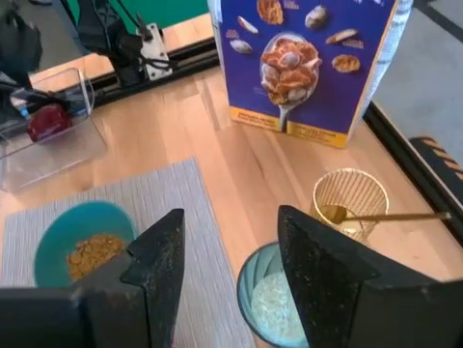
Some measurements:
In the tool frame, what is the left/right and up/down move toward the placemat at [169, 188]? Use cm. Move the gripper 5.8 centimetres to the left and 15.6 centimetres down.
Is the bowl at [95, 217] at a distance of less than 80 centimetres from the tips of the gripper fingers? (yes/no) Yes.
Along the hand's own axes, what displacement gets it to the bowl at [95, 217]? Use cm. In the end effector's own frame, reaching the bowl at [95, 217] takes a move of 16.5 centimetres to the left, 17.6 centimetres down and 32.7 centimetres forward.
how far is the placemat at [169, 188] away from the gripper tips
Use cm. 42.6 centimetres, roughly.
